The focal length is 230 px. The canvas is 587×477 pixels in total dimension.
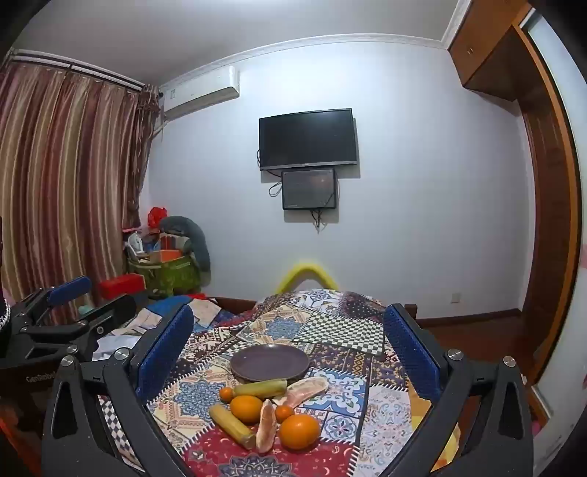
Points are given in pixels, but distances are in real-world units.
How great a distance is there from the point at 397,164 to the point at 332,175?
487 mm

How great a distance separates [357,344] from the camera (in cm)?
57.1

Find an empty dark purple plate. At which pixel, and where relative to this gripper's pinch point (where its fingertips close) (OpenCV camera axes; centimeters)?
[270, 362], offset (-4.3, 25.8, 37.9)

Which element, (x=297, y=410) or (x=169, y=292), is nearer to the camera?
(x=297, y=410)

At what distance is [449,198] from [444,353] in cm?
174.9

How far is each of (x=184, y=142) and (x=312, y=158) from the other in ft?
4.121

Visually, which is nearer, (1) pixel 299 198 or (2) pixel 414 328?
(2) pixel 414 328

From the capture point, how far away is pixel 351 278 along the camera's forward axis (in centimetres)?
163.9

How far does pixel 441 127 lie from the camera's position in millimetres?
1265

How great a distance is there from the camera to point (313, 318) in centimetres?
75.7

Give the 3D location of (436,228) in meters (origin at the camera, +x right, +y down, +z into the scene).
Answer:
(1.098, -0.109, 1.407)

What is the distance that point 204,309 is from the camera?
1.165 metres

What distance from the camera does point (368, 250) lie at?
5.163ft

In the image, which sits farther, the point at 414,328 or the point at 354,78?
the point at 354,78

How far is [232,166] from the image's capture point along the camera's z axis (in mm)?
1755

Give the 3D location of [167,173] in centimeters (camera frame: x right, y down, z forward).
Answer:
(-118.1, -69.3, 194.8)

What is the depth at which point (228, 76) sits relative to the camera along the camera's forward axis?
150.8 centimetres

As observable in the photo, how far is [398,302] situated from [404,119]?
1.394 meters

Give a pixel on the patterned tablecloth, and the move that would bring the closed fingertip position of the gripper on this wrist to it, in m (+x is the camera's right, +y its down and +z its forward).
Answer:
(385, 415), offset (0.186, 0.289, 0.180)
